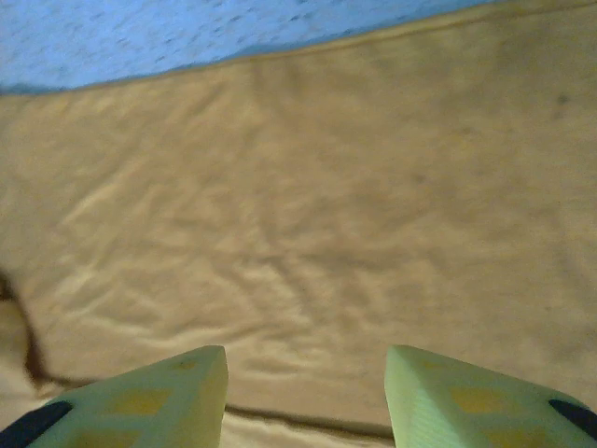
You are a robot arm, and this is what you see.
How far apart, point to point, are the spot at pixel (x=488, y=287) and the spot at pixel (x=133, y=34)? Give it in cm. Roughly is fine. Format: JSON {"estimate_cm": 25}
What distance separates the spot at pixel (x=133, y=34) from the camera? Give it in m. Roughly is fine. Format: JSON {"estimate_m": 0.22}
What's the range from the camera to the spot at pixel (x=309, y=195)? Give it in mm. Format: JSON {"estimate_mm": 200}
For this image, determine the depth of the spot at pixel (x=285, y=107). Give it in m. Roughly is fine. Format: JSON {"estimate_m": 0.20}
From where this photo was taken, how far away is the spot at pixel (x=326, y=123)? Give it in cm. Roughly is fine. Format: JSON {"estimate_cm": 19}
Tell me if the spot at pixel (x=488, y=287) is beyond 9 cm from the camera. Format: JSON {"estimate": true}
